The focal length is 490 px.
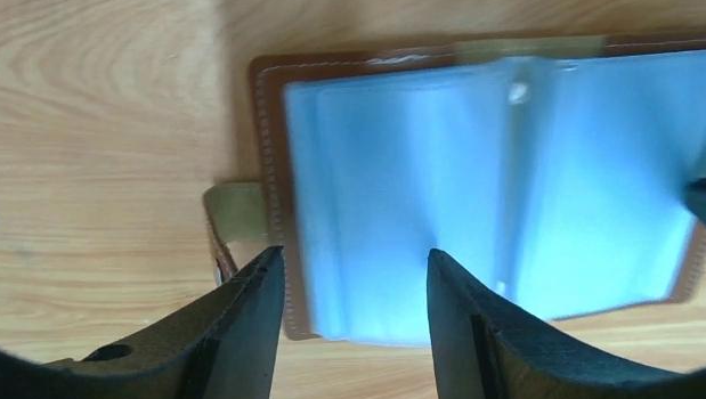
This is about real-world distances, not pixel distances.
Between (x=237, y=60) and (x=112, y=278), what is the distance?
0.090 m

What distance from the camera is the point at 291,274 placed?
17.2 cm

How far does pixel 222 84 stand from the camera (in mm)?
143

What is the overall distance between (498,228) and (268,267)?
8.2 cm

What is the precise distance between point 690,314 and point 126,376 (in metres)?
0.220

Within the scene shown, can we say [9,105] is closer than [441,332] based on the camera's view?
No

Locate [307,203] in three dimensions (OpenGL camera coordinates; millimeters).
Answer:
(-15, -1, -158)

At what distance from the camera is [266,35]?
13.7cm

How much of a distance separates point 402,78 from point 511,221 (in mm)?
62

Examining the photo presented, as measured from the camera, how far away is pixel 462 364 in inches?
3.82

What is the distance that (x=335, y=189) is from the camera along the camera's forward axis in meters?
0.156

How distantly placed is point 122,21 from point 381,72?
0.072 meters

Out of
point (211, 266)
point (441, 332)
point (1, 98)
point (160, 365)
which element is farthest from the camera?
point (211, 266)

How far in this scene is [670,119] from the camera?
5.91 inches

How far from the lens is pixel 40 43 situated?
134 millimetres

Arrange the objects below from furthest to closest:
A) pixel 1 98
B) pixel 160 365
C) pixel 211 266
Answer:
pixel 211 266
pixel 1 98
pixel 160 365

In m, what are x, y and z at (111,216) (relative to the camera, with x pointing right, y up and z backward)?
(-0.079, -0.005, -0.161)

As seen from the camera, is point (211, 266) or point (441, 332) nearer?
point (441, 332)

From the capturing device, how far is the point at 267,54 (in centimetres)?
13.9

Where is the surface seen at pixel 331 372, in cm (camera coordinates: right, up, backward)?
(-0.9, -7.0, -20.0)

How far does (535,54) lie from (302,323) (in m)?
0.121

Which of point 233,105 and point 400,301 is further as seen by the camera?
point 400,301

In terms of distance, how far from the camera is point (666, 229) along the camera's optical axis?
0.170 m
